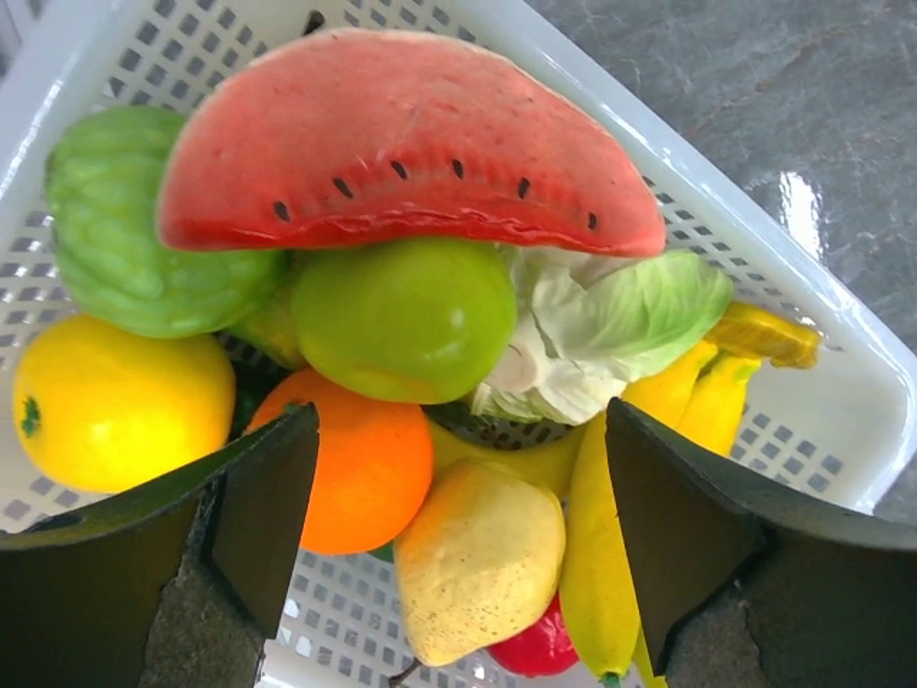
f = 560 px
Query: which one is more distant the green apple at (406, 321) or the pear at (479, 555)
Result: the pear
Query: which one is more distant the yellow fruit at (116, 407) or the watermelon slice
Result: the yellow fruit
Query: How broad is the green apple at (406, 321)?
Result: 7.1 centimeters
Query: Please tell me how long the watermelon slice is.
Result: 13.0 centimeters
